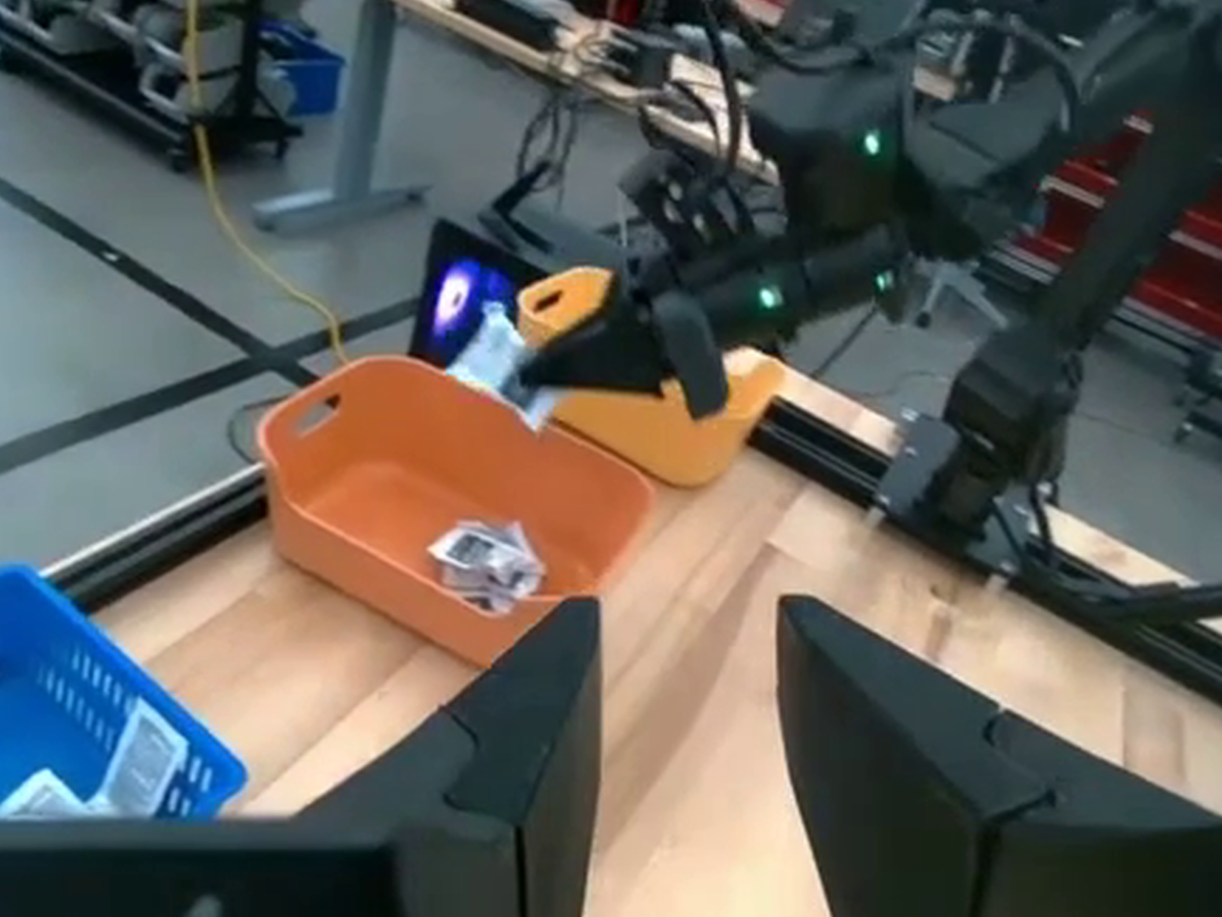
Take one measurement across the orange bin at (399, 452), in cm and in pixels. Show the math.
Real span ≈ 21.7 cm
Edge pixels: (272, 409), (593, 588)
Span in pixels = √((593 - 272)² + (588 - 409)²) = 368 px
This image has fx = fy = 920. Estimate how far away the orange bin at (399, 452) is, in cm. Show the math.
Depth = focal length × real span / span in pixels = 920 × 21.7 / 368 = 54.2 cm
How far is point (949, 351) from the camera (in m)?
3.56
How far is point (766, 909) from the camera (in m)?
0.44
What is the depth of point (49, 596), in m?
0.38
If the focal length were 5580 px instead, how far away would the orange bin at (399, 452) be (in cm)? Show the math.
Depth = focal length × real span / span in pixels = 5580 × 21.7 / 368 = 329.0 cm
